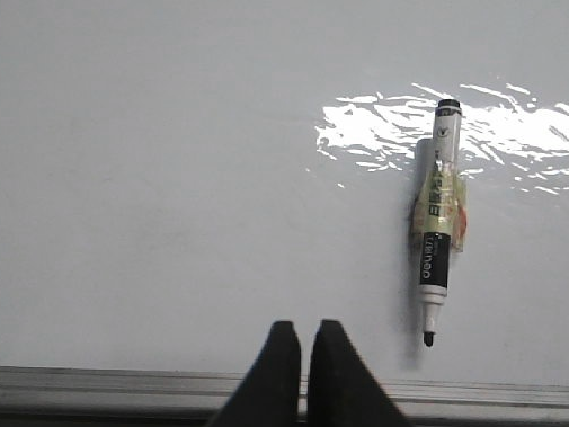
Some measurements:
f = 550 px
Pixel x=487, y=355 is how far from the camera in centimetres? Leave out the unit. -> 29.2
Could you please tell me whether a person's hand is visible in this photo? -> No, there is no person's hand in view.
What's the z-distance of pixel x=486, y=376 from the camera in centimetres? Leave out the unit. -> 28.9
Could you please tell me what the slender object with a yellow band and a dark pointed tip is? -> A marker
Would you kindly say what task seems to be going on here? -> Reaching for a marker
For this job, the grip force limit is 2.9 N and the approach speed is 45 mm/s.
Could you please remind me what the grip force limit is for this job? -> The grip force limit is 2.9 N.
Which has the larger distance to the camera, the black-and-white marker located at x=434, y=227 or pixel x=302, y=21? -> pixel x=302, y=21
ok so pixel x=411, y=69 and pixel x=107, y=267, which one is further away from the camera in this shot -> pixel x=411, y=69
